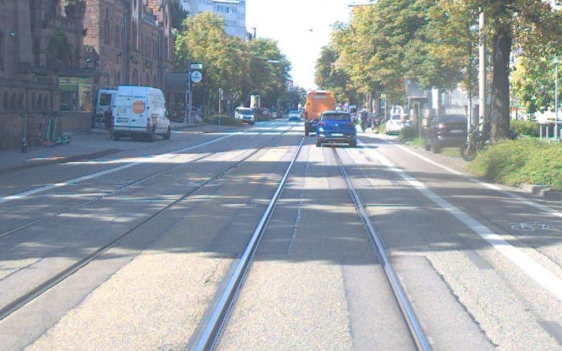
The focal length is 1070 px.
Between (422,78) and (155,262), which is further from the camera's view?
(422,78)

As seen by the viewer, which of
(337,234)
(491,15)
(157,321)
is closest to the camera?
(157,321)

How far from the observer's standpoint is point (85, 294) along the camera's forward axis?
885cm

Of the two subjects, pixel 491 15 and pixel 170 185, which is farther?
pixel 491 15

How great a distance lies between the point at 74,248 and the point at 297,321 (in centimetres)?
454

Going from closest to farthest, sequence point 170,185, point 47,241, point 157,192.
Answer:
point 47,241, point 157,192, point 170,185

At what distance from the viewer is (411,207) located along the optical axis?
55.6 ft

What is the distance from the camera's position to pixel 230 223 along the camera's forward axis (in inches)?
568

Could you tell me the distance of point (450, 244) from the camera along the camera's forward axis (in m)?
12.4

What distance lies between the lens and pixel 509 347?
277 inches

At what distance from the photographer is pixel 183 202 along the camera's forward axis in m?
17.9

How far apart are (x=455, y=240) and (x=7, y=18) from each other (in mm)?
42568

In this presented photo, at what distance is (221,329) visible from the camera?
768 cm

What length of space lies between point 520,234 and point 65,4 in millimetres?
61059

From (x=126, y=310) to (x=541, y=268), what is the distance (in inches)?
178

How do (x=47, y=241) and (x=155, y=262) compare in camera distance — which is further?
(x=47, y=241)

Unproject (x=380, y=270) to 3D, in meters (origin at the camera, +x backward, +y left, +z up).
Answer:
(-10.43, -0.97, -0.87)

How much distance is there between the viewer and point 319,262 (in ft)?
35.5

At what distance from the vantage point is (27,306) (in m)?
8.36

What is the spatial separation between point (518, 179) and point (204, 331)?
18.2 metres

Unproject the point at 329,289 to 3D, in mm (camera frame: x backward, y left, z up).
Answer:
(-9220, -415, -923)

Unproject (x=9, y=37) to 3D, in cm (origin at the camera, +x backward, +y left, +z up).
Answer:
(-5179, 1302, 632)

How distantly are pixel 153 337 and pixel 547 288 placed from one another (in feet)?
12.5
